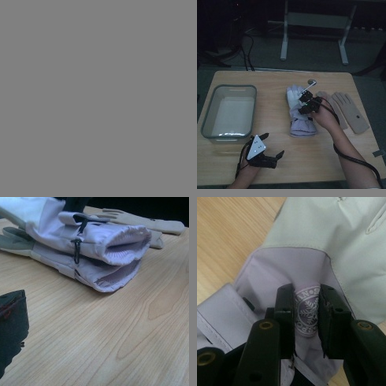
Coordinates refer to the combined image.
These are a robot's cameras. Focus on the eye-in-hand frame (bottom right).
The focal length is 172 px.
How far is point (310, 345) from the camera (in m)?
0.113
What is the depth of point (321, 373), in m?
0.110
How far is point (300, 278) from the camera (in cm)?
11.1
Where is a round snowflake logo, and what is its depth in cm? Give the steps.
Position in the image: (305, 312)
Edge pixels: (307, 288), (307, 336)
Apparent size = 336 − 288 = 48 px
Physical size ≈ 3.1 cm
Depth = focal length × physical size / apparent size = 172 × 3.1 / 48 = 11.1 cm
